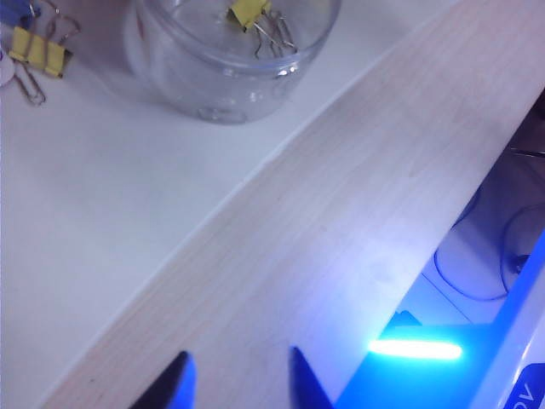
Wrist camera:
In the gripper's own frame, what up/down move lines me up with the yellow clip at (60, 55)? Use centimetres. Up: 4.9 centimeters.
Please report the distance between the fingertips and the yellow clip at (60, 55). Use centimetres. 19.1 centimeters.
